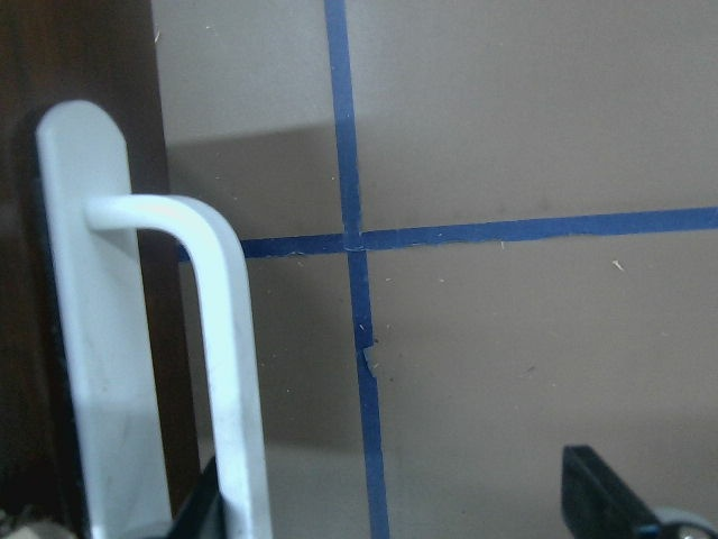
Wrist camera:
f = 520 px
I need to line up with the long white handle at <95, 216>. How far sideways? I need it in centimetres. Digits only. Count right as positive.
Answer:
-7.5
